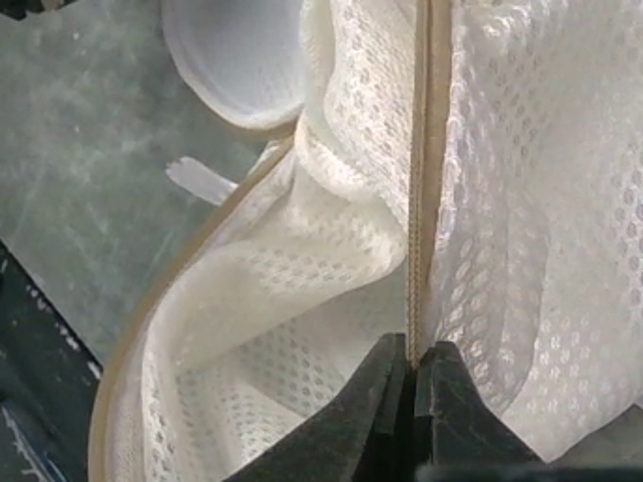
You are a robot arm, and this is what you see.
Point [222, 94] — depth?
~318 millimetres.
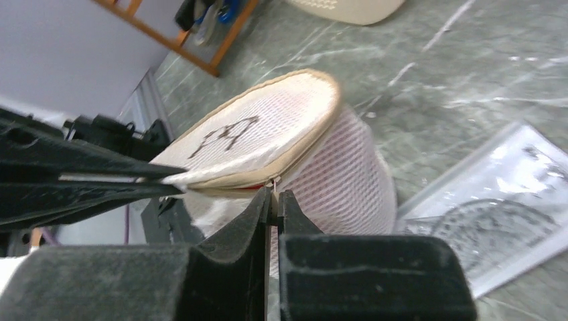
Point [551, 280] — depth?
~180 millimetres.
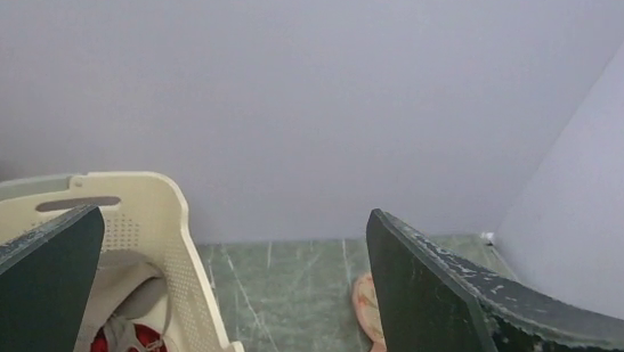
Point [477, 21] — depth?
~759 millimetres.
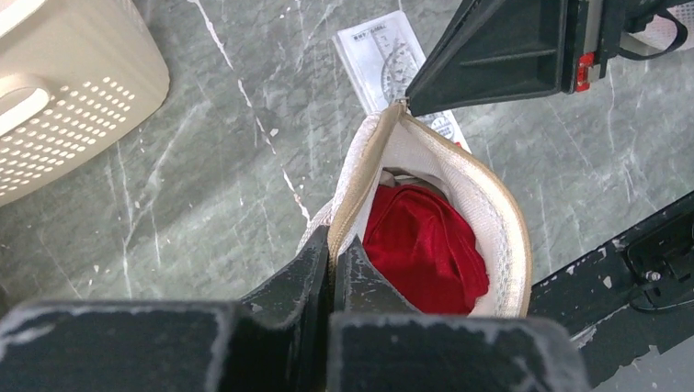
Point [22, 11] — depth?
~192 millimetres.
